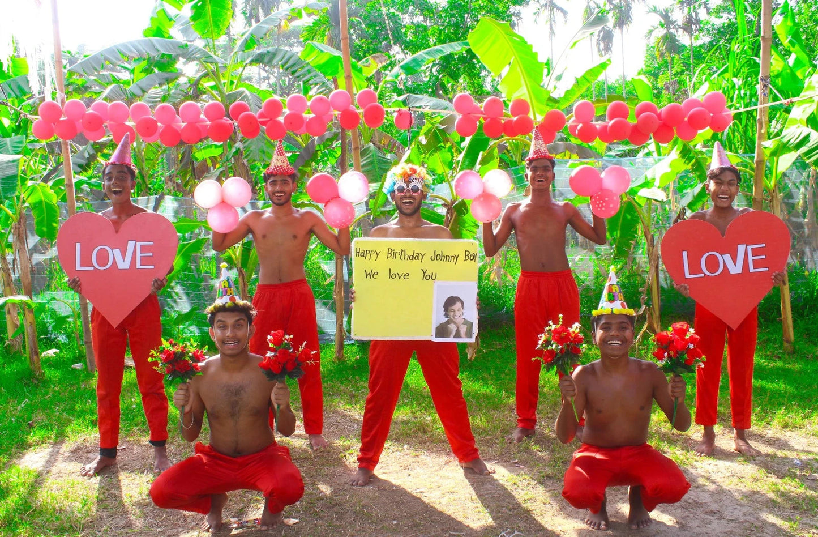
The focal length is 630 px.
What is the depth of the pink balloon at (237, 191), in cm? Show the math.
Opposite edges: (237, 176), (237, 207)
Physical size: about 21.0 cm
Size in pixels = 207 - 176 = 31 px
Distance = focal length * physical size / size in pixels = 630 * 21.0 / 31 = 426.8 cm
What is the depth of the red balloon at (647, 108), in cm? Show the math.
Opposite edges: (634, 110), (658, 110)
Physical size: about 16.7 cm
Size in pixels = 658 - 634 = 24 px
Distance = focal length * physical size / size in pixels = 630 * 16.7 / 24 = 438.4 cm
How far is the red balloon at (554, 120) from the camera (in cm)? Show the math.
Opposite edges: (539, 124), (565, 124)
Physical size: about 18.0 cm
Size in pixels = 565 - 539 = 26 px
Distance = focal length * physical size / size in pixels = 630 * 18.0 / 26 = 436.2 cm
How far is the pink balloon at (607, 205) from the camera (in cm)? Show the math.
Opposite edges: (589, 203), (620, 203)
Physical size: about 20.9 cm
Size in pixels = 620 - 589 = 31 px
Distance = focal length * physical size / size in pixels = 630 * 20.9 / 31 = 424.7 cm
